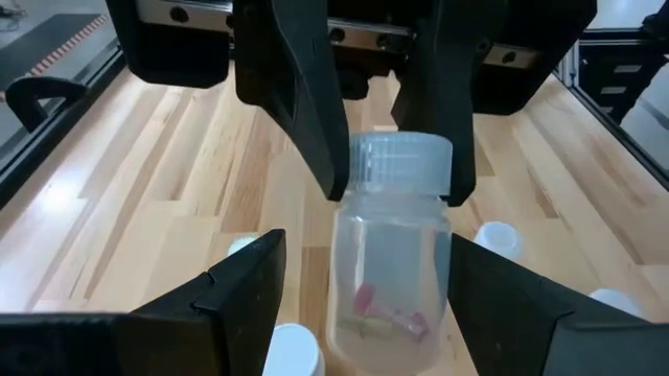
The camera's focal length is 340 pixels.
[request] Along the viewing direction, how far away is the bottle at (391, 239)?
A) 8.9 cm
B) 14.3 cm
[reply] A
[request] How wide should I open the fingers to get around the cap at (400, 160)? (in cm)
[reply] 1.5 cm
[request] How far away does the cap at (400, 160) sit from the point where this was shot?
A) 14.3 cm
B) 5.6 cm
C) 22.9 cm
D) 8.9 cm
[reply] D
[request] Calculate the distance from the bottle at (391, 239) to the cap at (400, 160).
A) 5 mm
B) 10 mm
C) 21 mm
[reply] C
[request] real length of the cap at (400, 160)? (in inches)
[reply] 1.1 in
